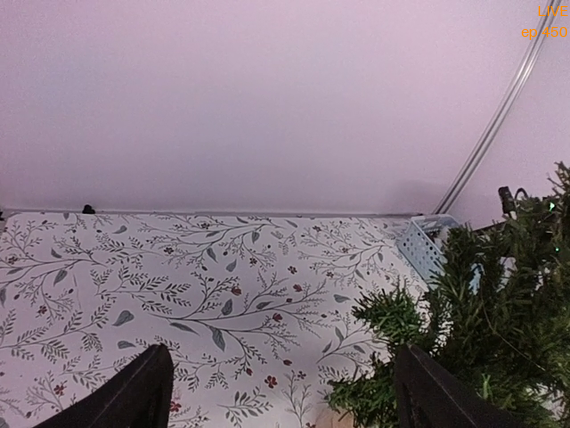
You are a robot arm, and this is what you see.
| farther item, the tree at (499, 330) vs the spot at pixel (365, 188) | the spot at pixel (365, 188) |
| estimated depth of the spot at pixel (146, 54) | 36.4 centimetres |
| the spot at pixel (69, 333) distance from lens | 29.6 centimetres |
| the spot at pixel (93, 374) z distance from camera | 27.3 centimetres |
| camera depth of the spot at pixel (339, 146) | 61.0 centimetres |
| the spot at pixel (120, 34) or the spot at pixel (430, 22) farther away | the spot at pixel (430, 22) |
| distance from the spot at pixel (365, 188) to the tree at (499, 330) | 58.0 centimetres |
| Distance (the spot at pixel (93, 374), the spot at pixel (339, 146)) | 57.7 centimetres |
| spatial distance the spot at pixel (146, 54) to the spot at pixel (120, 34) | 5.0 centimetres |
